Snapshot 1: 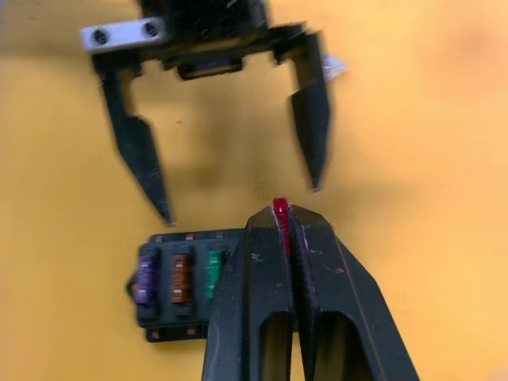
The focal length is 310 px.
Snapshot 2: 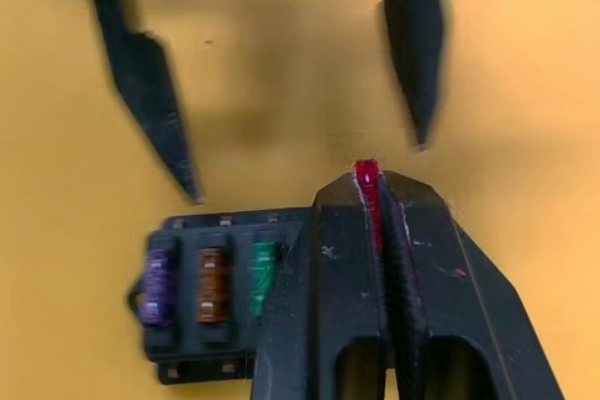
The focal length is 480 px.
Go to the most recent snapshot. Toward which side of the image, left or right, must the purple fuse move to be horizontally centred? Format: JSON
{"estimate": "right"}
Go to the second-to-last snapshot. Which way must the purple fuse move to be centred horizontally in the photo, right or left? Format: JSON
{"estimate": "right"}
